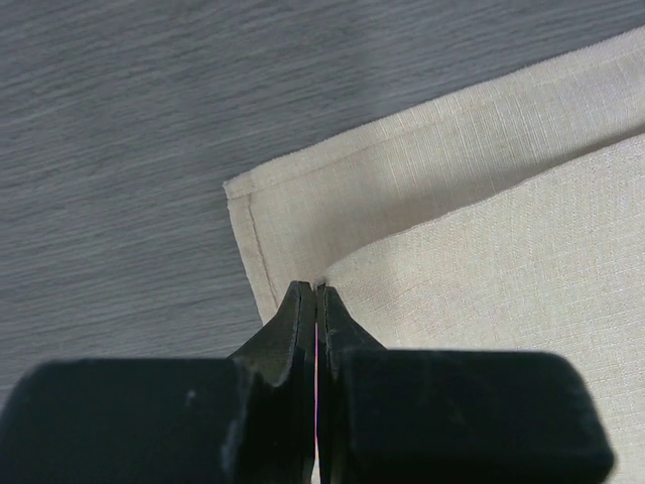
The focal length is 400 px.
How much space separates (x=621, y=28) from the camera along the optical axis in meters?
0.16

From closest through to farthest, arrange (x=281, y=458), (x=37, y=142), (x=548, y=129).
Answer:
1. (x=281, y=458)
2. (x=548, y=129)
3. (x=37, y=142)

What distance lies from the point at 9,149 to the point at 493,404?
0.25 metres

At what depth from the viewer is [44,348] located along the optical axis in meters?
0.21

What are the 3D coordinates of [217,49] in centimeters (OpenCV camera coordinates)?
(-4.8, -8.9, 17.9)

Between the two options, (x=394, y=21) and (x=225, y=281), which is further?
(x=225, y=281)

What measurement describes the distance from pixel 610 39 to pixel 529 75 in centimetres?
3.4

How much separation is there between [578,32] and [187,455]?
20.7 cm

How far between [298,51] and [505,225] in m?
0.12

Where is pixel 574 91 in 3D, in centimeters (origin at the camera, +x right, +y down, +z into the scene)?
(10.7, -6.5, 16.6)

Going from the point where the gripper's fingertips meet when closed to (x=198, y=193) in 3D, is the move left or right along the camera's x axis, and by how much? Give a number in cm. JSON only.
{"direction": "left", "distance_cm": 5.7}

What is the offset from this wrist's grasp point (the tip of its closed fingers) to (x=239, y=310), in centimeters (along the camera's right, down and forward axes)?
(-3.9, 1.5, 5.1)

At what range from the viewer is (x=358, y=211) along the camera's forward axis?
0.601 ft

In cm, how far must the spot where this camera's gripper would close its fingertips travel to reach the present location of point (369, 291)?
4.3

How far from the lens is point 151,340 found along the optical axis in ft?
0.68

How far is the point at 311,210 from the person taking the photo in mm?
185

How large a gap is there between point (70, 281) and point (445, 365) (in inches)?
8.85

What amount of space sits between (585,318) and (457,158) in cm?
9.5

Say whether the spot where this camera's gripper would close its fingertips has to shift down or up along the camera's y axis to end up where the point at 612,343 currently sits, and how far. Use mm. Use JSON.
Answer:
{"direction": "down", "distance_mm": 28}

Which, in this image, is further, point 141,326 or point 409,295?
point 141,326

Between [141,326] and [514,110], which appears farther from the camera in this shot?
[141,326]

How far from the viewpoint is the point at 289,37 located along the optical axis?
17.5 centimetres

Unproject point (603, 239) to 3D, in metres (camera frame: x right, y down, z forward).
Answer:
(0.125, -0.002, 0.175)

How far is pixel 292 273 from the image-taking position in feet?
0.63

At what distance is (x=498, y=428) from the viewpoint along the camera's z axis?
0.03m

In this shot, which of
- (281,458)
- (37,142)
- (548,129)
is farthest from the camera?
(37,142)

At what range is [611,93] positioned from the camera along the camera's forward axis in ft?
0.54
